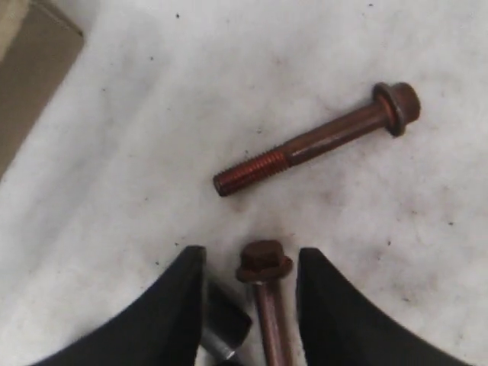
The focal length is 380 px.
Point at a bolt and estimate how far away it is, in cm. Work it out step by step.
Location: (264, 263)
Edge pixels: (263, 349), (264, 241)
Apparent span = √((264 − 263)² + (349 − 241)²) = 108 px
Physical span ≈ 3.9 cm
Distance from the camera = focal length × physical span ÷ apparent span = 380 × 3.9 ÷ 108 = 13.7 cm
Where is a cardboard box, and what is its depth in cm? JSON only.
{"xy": [41, 43], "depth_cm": 11.4}
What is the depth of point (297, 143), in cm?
13.3
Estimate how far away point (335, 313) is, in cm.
9.0
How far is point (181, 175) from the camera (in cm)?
14.2
